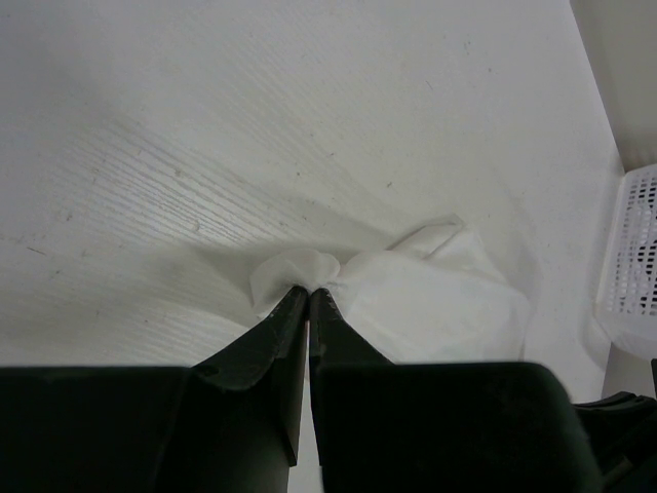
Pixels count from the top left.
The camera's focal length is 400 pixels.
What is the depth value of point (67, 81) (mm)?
Roughly 145 millimetres.
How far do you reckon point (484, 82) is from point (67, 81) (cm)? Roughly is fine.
Looks like 32 centimetres.
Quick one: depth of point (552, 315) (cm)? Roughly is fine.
Maybe 50 centimetres.
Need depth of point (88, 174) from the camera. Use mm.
It's roughly 152 millimetres from the lens.
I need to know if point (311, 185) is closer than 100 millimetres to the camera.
No
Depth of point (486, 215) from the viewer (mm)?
Its depth is about 365 millimetres.
